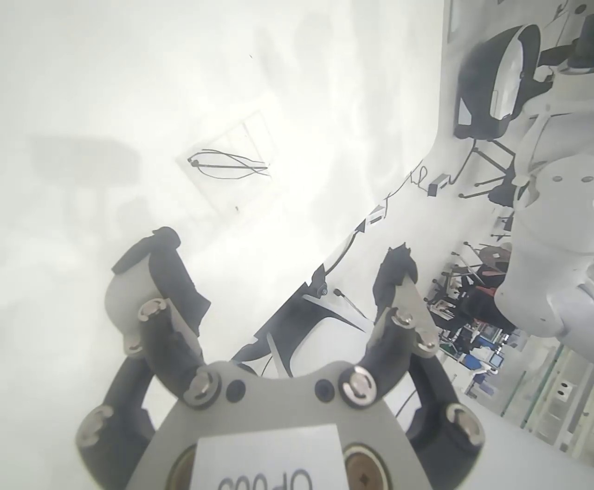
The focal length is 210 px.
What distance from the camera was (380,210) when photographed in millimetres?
1709

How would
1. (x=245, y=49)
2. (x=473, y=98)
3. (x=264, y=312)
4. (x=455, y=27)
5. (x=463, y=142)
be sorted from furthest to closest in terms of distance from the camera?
1. (x=463, y=142)
2. (x=473, y=98)
3. (x=455, y=27)
4. (x=264, y=312)
5. (x=245, y=49)

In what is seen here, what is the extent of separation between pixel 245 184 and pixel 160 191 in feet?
0.33

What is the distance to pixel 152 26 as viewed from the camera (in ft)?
0.59

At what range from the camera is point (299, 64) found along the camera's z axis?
262 mm

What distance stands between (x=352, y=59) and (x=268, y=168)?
0.21 metres

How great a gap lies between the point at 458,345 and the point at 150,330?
17.152 ft

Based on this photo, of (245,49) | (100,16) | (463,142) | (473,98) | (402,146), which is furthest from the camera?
(463,142)

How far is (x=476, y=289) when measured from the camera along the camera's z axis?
310.3cm

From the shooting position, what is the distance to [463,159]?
7.780 ft

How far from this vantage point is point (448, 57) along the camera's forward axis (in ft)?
5.16

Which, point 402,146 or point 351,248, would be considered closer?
point 402,146

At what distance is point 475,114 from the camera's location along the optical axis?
1765mm

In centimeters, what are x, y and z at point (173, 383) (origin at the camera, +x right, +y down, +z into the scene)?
(-3.6, 4.5, 6.6)

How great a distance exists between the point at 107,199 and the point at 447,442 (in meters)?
0.28

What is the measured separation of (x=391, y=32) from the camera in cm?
32.7

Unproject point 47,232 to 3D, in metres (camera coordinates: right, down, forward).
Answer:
(-0.212, -0.009, 0.184)

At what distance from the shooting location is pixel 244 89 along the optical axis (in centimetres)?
23.6

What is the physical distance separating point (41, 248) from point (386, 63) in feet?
1.69

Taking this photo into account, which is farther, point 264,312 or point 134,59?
point 264,312

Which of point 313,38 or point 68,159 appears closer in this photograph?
point 68,159

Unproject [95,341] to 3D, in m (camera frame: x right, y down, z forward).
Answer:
(-0.214, 0.111, 0.233)

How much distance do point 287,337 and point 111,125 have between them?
0.58 m
